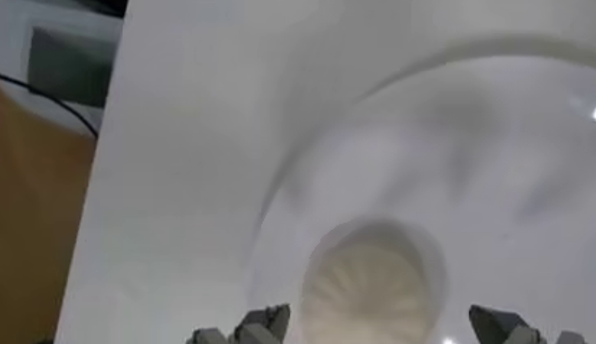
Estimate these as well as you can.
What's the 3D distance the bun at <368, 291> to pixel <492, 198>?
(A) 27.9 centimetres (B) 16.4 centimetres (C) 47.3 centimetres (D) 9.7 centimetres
(D)

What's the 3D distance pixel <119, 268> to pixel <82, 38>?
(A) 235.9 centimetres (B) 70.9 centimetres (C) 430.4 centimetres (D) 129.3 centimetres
(B)

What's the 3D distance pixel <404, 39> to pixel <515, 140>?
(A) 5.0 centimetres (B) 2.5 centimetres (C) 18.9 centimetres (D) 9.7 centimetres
(D)

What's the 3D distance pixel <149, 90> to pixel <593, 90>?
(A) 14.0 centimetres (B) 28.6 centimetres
(B)

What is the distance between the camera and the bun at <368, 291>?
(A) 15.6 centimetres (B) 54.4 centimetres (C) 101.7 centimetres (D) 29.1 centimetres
(D)

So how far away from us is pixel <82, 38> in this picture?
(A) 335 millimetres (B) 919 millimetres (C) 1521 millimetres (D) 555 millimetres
(B)

